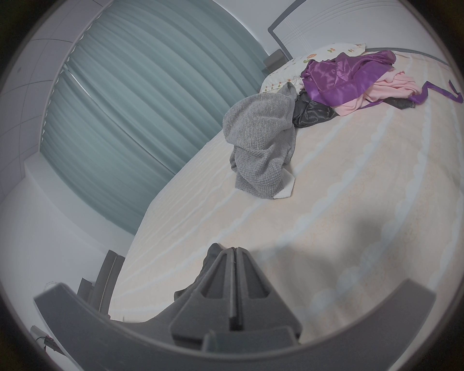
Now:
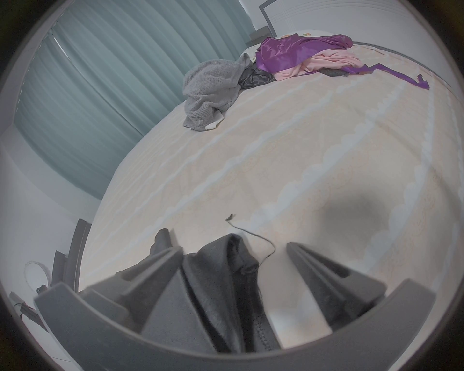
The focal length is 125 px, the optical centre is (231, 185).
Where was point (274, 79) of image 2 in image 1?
[335, 114]
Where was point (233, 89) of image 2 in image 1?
[289, 131]
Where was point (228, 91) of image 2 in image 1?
[284, 134]
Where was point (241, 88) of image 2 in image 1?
[295, 127]
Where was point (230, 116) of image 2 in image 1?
[304, 176]
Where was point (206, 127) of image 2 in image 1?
[275, 196]
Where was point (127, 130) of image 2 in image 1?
[158, 168]
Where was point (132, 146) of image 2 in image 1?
[163, 183]
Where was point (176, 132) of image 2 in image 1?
[219, 186]
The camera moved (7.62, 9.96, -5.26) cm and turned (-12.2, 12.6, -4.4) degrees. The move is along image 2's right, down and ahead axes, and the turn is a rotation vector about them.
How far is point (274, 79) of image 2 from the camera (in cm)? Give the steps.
Match in image 1: (335, 114)
Lens distortion: too large to triangulate
Depth ≈ 25.4 cm
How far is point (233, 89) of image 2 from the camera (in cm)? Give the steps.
Match in image 1: (289, 131)
Lens distortion: too large to triangulate
Depth ≈ 28.7 cm
